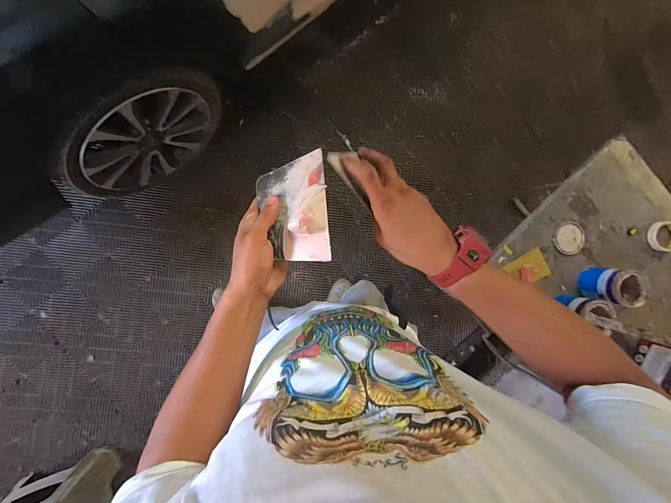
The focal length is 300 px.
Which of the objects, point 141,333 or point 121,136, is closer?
point 121,136

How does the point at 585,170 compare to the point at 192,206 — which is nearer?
the point at 585,170

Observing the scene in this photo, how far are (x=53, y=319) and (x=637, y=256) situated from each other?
7.686ft

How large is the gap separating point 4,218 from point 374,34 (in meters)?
1.869

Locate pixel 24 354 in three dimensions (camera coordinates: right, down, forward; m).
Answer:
(-1.398, 0.466, 1.361)

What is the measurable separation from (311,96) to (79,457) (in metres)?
1.982

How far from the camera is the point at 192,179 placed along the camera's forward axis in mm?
1399

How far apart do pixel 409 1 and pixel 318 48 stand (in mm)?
527

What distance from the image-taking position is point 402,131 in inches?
61.09

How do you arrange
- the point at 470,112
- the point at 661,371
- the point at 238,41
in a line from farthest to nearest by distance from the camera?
the point at 470,112, the point at 238,41, the point at 661,371

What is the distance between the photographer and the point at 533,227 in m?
0.945

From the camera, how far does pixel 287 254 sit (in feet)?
1.273

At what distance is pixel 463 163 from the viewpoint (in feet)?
5.182

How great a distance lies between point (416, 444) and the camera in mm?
237

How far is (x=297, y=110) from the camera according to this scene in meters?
1.496

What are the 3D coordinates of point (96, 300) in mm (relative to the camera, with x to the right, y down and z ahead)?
(-1093, 225, 1383)

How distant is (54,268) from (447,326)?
1893 millimetres

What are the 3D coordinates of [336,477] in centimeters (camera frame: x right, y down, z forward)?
(0.1, 15.8, 21.2)

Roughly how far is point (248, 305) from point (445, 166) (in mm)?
1463

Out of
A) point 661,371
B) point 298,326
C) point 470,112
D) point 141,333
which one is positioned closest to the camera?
point 298,326

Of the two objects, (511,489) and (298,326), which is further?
(298,326)

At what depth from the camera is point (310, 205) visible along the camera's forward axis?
367mm

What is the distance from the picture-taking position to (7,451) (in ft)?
4.394
